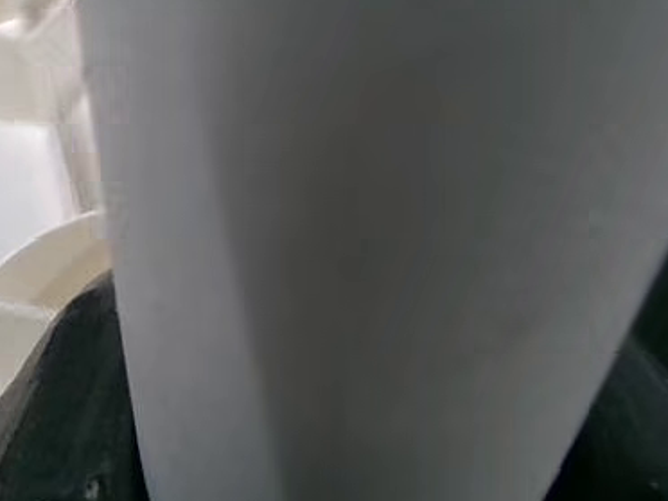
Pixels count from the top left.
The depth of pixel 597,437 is 6.2 centimetres.
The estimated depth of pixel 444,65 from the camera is 4.8 centimetres.
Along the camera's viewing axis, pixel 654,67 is 5.3 centimetres out.
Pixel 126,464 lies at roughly 5.9 centimetres from the camera.
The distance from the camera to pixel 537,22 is 4.8 centimetres.
